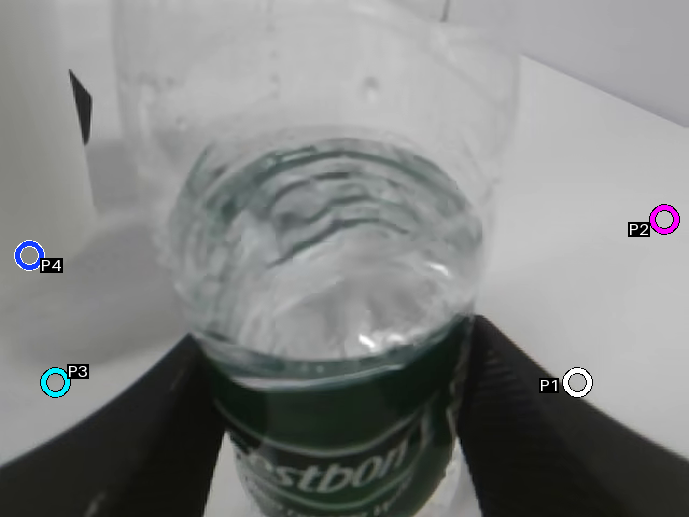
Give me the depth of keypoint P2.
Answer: 27.5cm
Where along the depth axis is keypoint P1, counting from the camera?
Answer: 18.7cm
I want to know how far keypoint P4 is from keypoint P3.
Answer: 6.2cm
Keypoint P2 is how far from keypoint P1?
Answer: 13.6cm
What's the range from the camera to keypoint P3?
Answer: 16.8cm
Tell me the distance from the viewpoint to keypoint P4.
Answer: 20.5cm
